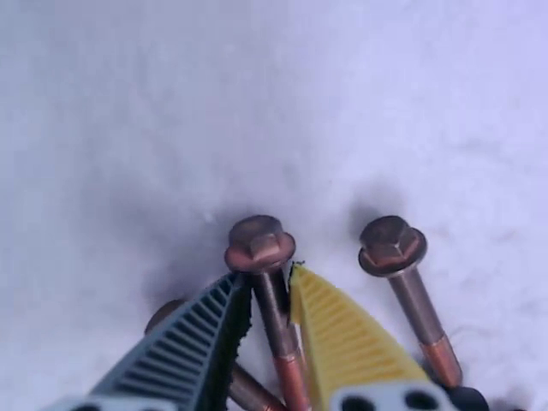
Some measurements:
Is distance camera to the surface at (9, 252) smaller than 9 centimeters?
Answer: nope
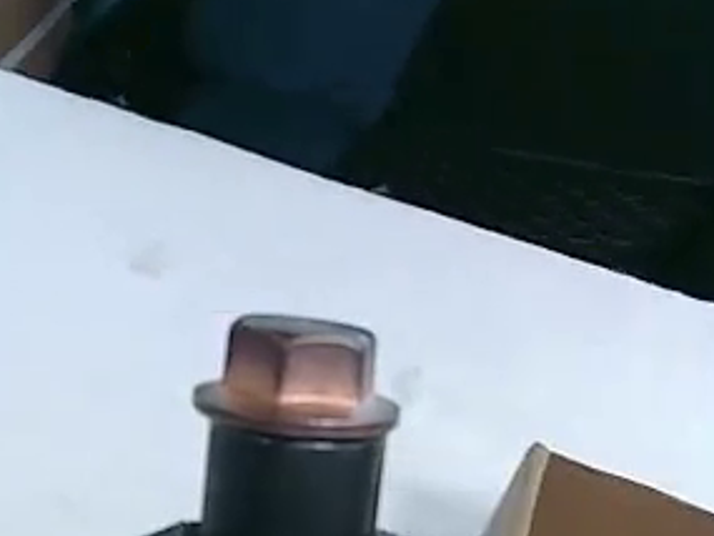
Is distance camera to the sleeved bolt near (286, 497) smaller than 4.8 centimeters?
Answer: nope
